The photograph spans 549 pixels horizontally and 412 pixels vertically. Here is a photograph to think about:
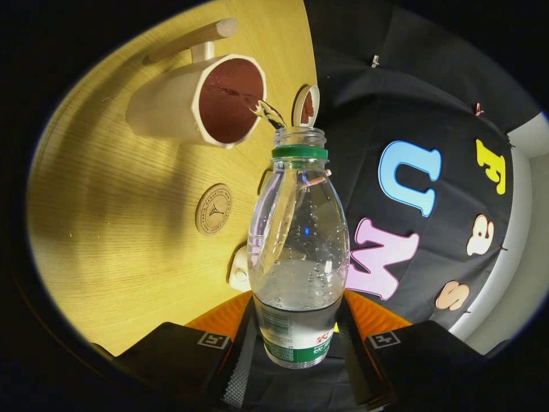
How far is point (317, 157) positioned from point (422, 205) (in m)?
0.776

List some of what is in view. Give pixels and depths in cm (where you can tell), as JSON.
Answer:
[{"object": "table", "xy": [118, 229]}, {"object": "bottle", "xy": [298, 240], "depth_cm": 8.8}, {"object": "cup", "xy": [197, 100], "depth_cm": 7.3}]

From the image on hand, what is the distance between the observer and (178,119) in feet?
0.270

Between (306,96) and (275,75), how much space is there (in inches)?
8.13

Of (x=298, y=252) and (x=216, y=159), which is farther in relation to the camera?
(x=216, y=159)

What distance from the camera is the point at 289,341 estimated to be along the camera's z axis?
3.59 inches

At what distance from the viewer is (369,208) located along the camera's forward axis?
2.162ft

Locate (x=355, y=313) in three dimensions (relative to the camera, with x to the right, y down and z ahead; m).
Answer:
(0.047, 0.075, 0.088)

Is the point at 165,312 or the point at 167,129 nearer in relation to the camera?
the point at 167,129

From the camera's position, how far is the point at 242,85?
0.114 m

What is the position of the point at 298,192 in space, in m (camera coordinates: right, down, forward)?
(0.011, -0.008, 0.091)

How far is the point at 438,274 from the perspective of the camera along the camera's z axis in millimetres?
561

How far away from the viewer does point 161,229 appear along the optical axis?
0.657ft

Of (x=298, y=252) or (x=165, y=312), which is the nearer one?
(x=298, y=252)

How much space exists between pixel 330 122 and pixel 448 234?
2.615 ft

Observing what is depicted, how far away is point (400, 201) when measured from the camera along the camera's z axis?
0.628 m

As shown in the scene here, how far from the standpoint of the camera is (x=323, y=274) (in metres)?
0.087

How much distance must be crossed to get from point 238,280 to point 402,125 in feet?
3.103
